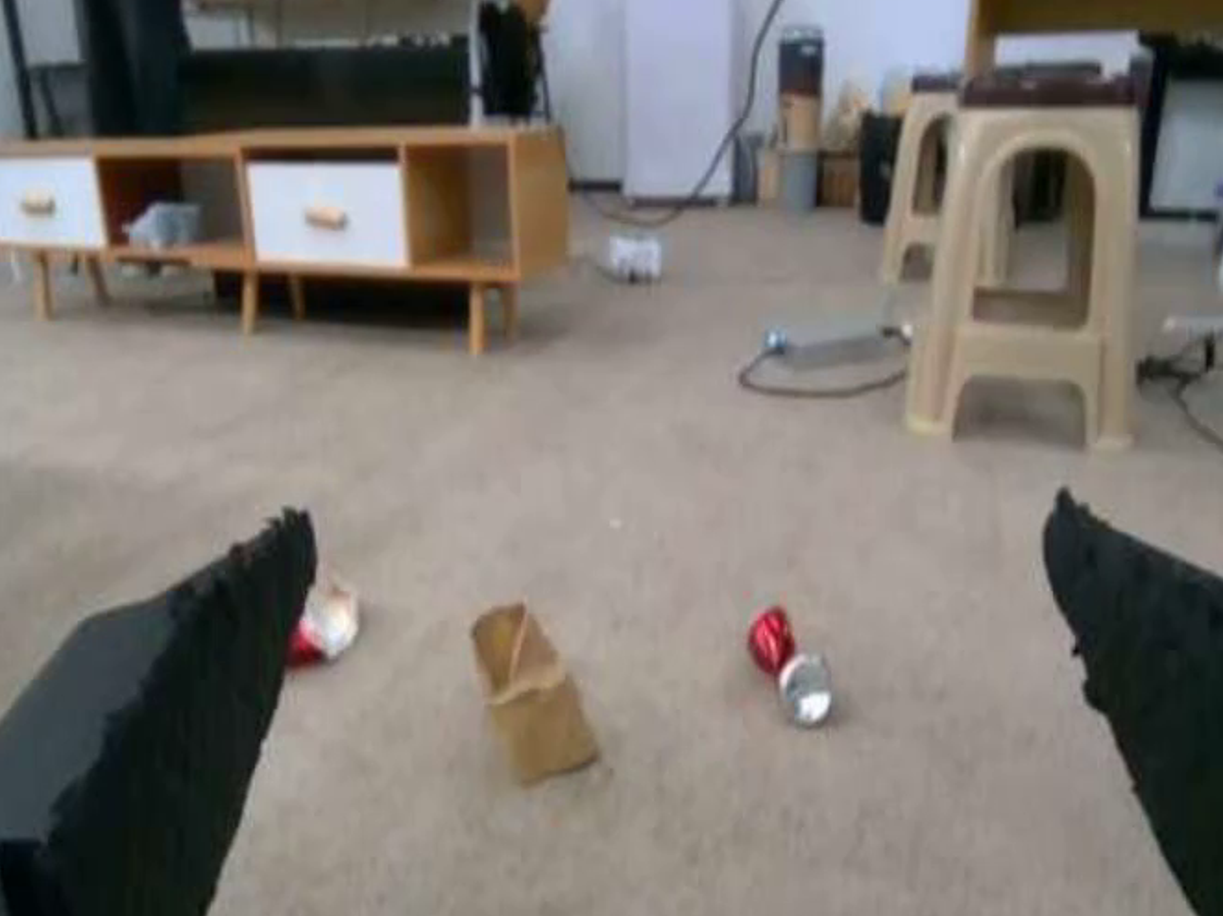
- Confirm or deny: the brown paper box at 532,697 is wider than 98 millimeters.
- no
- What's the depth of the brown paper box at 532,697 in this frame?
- around 0.841 meters
